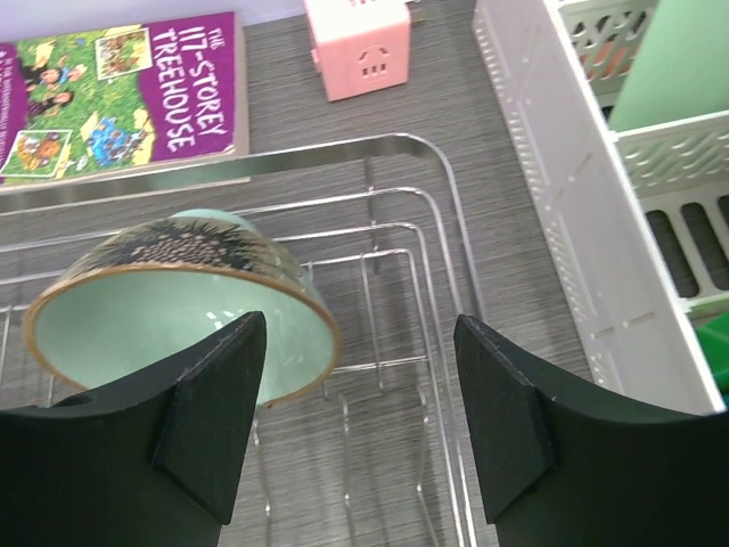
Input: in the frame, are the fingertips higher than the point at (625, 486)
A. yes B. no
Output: A
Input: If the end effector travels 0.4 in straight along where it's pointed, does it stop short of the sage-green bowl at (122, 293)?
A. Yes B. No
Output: A
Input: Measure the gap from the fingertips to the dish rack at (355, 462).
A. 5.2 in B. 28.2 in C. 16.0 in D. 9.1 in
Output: A
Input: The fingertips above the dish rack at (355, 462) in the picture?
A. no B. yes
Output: B
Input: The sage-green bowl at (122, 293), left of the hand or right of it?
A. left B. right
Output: A
